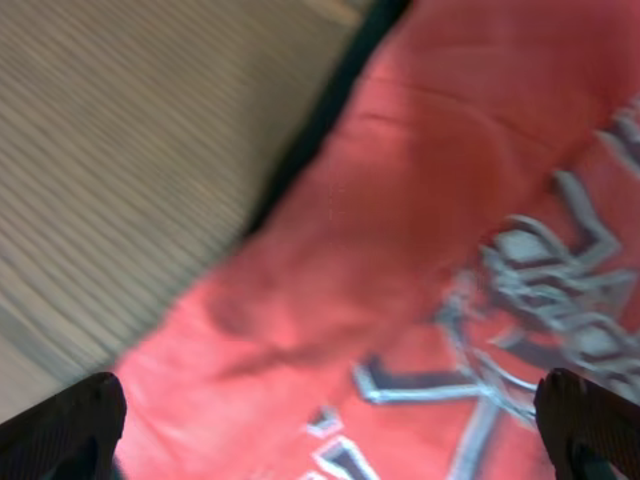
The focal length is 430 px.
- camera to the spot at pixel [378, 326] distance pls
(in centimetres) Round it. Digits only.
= 17
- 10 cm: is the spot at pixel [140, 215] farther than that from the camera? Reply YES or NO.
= YES
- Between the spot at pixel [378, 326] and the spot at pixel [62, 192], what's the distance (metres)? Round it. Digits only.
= 0.15
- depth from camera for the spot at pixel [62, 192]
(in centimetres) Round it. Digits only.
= 19
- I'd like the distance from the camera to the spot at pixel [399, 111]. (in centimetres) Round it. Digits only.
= 17
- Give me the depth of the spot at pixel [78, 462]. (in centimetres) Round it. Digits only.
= 8
